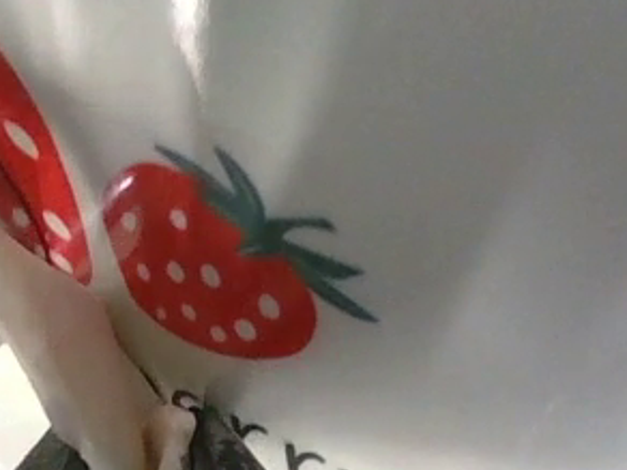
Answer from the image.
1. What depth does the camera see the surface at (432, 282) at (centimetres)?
9.6 cm
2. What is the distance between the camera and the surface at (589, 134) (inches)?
3.0 in
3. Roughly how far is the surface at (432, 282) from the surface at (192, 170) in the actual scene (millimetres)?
29 mm
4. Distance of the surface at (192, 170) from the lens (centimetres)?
10.5 cm
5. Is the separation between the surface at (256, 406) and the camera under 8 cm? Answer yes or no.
no
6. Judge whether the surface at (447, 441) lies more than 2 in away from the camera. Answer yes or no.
yes
